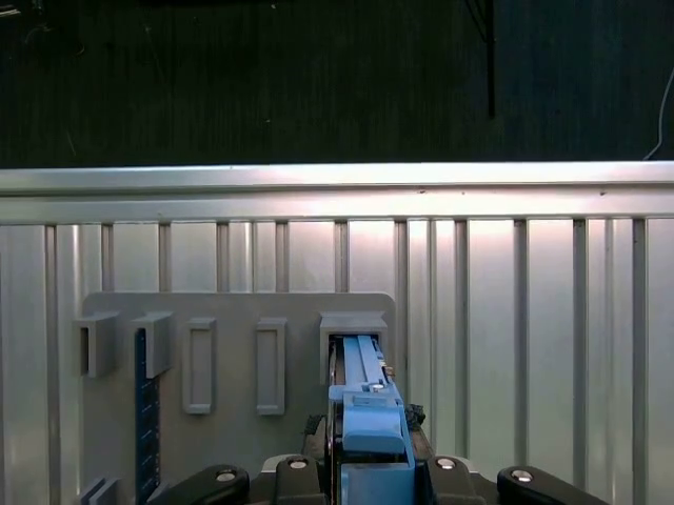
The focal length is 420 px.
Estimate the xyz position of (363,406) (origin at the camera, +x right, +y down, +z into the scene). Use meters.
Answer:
(0.008, 0.046, 0.128)

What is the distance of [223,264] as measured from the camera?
27.8 cm

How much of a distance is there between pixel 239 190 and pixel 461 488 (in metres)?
0.227

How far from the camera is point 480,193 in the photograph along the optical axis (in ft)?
0.906

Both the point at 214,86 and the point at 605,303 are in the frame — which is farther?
the point at 214,86

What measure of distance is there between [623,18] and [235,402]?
136.7 centimetres

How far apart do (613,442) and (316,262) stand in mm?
232

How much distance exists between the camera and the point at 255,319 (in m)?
0.269

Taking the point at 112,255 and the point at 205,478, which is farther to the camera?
the point at 112,255

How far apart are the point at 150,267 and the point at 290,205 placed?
103mm

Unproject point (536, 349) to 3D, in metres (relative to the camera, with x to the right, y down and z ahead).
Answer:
(0.133, 0.062, 0.276)

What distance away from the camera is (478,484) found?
4.10 inches

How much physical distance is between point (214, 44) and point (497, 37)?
2.425ft

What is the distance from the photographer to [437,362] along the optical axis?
27.7 centimetres

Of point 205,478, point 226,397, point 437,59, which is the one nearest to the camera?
point 205,478

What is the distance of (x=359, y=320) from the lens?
250 mm

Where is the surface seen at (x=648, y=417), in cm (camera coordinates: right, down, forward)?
(20.8, 10.7, 27.5)

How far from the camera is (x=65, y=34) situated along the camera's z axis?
3.555ft

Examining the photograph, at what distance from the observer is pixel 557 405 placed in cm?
27.6

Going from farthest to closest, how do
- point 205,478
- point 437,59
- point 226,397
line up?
point 437,59
point 226,397
point 205,478

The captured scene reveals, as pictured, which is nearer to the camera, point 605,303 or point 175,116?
point 605,303

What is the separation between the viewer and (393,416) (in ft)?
0.400

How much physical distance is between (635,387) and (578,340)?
5.0 centimetres
